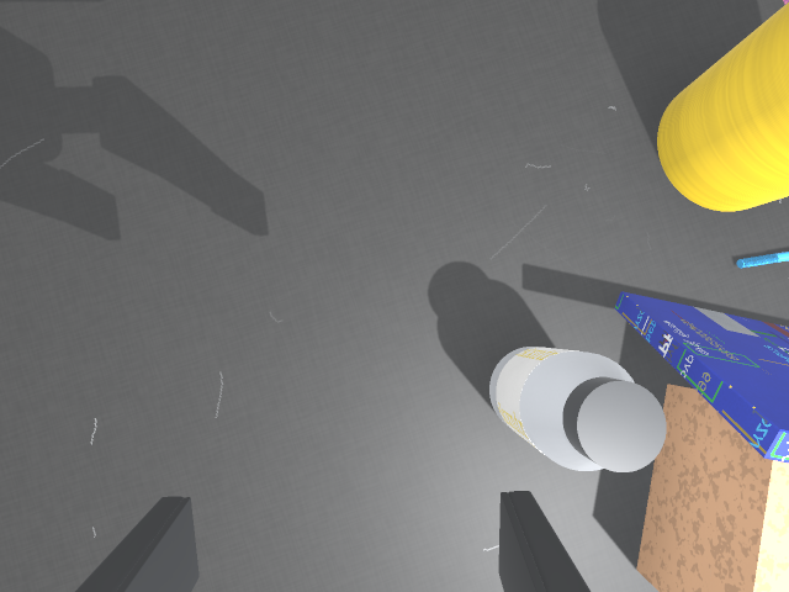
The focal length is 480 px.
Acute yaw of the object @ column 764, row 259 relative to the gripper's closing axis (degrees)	8
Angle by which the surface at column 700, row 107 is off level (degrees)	89
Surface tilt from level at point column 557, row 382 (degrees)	62
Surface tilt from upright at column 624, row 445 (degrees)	90
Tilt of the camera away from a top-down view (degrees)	4
